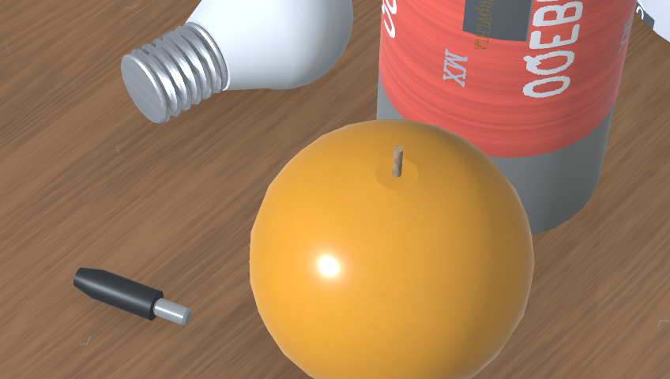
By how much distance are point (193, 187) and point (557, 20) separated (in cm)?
14.5

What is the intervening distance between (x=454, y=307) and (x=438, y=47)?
0.08 metres

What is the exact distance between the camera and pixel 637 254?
538 millimetres

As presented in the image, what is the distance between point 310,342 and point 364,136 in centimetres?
5.9

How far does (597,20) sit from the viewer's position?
18.73 inches

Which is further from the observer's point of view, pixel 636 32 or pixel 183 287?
pixel 636 32

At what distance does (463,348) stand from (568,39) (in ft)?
0.30

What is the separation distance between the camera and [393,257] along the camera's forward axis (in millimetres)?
447

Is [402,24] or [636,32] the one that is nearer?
[402,24]

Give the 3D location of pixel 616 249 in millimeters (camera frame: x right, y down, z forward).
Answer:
(90, 19, 539)

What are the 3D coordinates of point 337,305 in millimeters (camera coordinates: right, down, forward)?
(1, 31, 451)

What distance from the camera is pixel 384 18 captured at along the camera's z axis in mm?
509

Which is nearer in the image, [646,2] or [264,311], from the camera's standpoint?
[264,311]

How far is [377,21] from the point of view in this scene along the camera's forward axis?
60.5 cm

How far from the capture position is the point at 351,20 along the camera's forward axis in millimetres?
566

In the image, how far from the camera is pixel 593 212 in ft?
1.80

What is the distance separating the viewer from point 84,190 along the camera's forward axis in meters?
0.55
